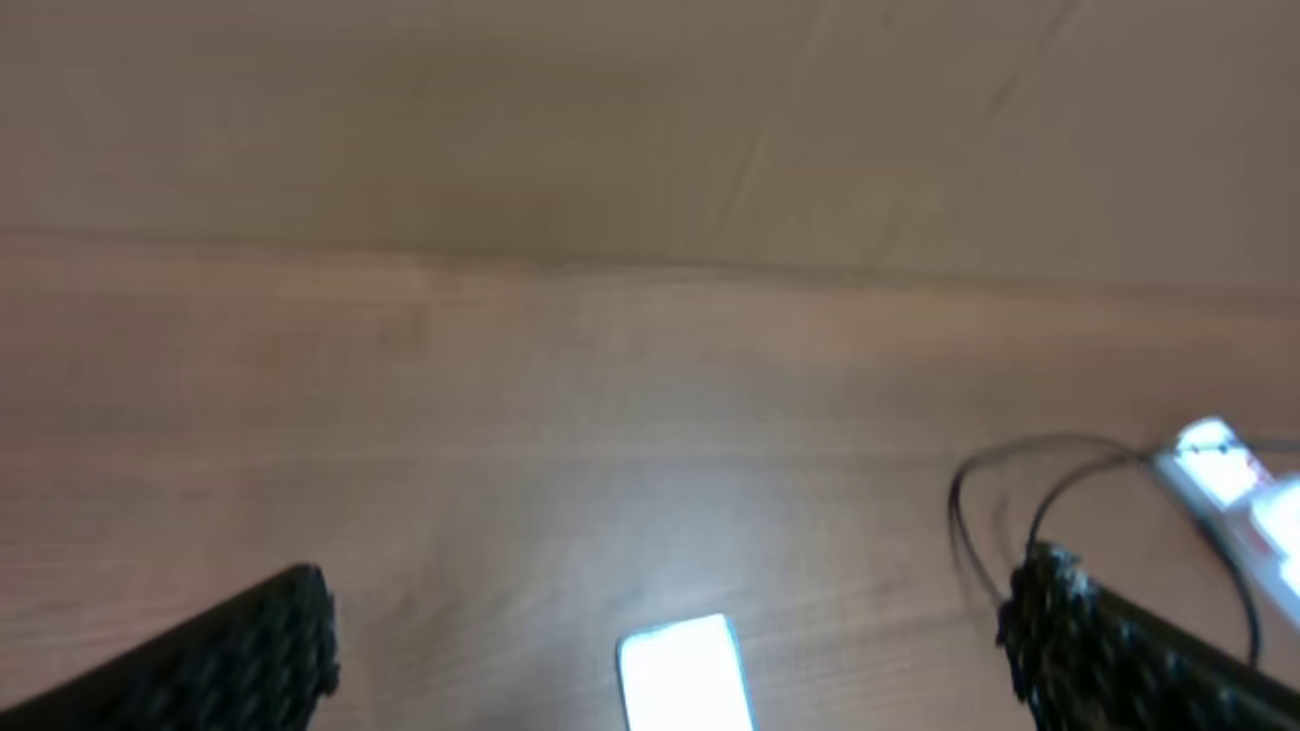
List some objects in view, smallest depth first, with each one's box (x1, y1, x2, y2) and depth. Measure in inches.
- white rectangular object: [618, 615, 754, 731]; 16.3 in
- white rectangular object: [1156, 416, 1300, 627]; 20.7 in

